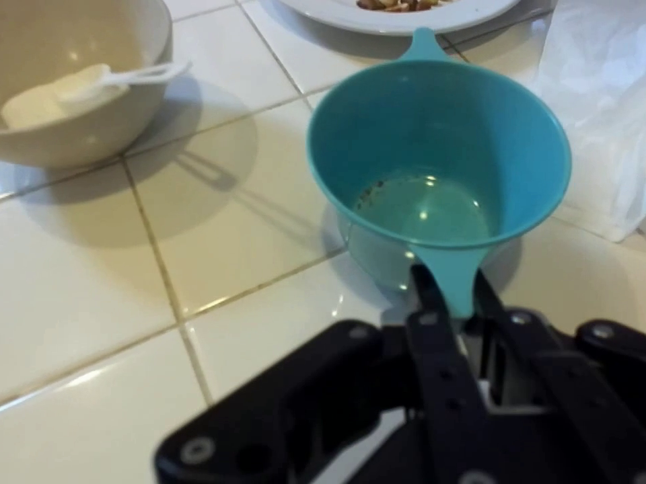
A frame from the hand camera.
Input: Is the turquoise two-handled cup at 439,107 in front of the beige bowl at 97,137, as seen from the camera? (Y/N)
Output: Y.
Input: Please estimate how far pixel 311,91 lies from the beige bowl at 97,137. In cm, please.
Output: 13.0
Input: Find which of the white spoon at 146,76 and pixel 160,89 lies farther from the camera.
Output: pixel 160,89
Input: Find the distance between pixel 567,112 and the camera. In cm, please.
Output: 26.4
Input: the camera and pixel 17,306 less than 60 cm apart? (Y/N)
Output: Y.
